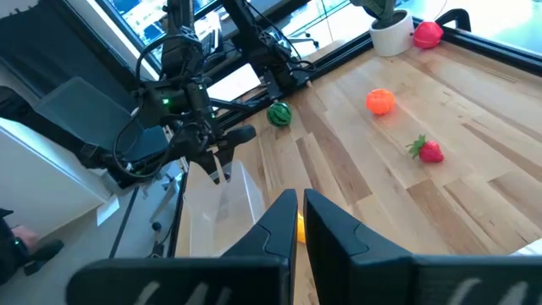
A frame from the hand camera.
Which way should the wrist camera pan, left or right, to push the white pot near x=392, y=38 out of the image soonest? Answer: left
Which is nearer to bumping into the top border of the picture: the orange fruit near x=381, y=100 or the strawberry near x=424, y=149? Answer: the orange fruit
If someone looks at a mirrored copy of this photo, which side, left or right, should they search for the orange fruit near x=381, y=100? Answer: left
